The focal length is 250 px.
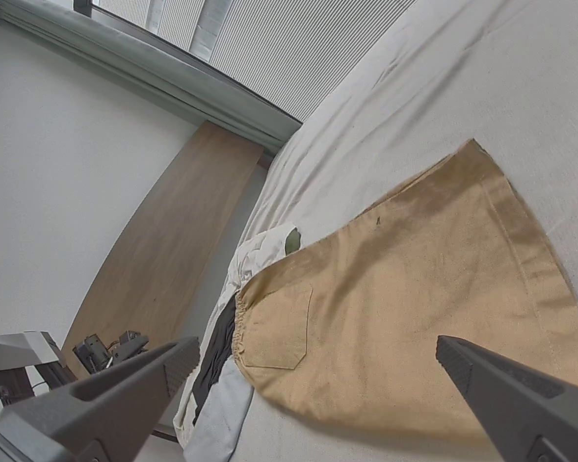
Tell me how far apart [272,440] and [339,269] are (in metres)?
0.255

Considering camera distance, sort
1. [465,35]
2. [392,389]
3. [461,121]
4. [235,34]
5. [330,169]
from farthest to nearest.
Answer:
[235,34], [330,169], [465,35], [461,121], [392,389]

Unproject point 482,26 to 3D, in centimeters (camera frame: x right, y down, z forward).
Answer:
(28.2, -30.3, 24.1)

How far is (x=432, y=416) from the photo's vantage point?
0.373 ft

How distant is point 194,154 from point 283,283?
1.101 m

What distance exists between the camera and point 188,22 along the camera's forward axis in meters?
1.026

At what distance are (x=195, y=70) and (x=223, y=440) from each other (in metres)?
1.451

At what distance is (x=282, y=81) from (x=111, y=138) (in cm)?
94.8

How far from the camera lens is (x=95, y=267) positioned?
925 mm

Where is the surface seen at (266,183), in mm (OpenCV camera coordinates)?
(-110, -227, 1216)

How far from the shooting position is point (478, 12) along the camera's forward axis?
0.847 ft

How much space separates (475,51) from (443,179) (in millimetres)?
225

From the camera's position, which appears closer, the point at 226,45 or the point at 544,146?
the point at 544,146

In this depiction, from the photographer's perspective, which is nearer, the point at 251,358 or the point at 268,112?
the point at 251,358

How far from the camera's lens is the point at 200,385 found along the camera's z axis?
558 millimetres

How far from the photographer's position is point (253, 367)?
35.4cm

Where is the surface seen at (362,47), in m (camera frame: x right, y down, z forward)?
(0.310, -0.812, 0.928)

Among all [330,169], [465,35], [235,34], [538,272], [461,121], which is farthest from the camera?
[235,34]

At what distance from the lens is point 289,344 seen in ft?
1.038

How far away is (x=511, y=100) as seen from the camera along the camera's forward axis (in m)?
0.174

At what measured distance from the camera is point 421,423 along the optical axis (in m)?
0.118

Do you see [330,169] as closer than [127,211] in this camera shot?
Yes

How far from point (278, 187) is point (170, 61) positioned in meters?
0.916
